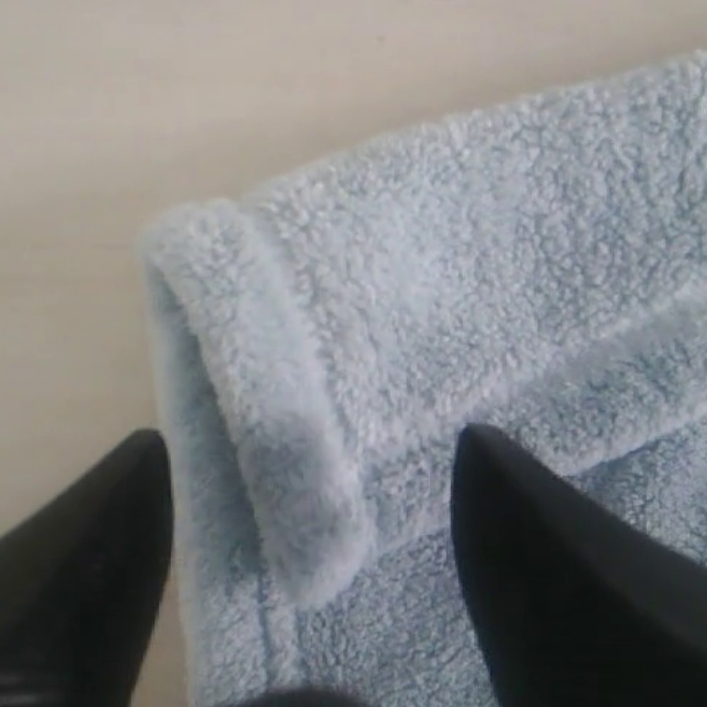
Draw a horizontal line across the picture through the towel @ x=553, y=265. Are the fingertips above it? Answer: no
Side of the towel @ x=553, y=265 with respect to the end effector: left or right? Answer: right
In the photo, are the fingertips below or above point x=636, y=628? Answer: above
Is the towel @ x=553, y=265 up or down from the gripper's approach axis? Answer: up
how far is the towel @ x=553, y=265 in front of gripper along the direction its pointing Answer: 1.7 in
